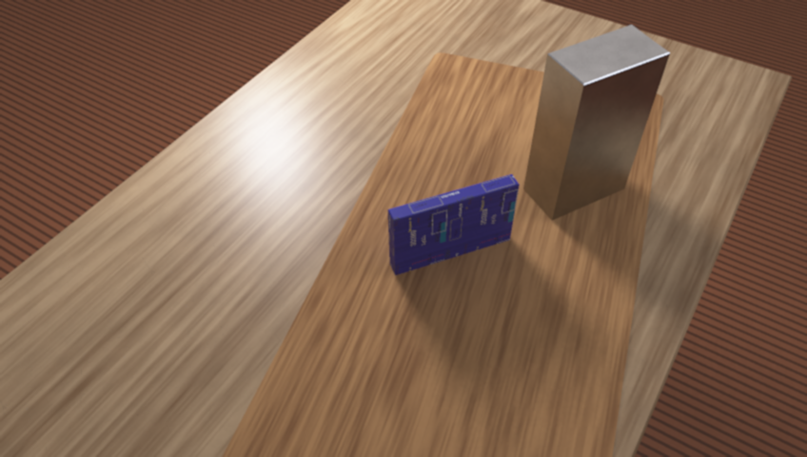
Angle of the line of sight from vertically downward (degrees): 41
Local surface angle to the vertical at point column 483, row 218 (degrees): 0
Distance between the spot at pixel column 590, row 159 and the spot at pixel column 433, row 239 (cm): 15.4
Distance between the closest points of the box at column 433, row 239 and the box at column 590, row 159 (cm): 4.5
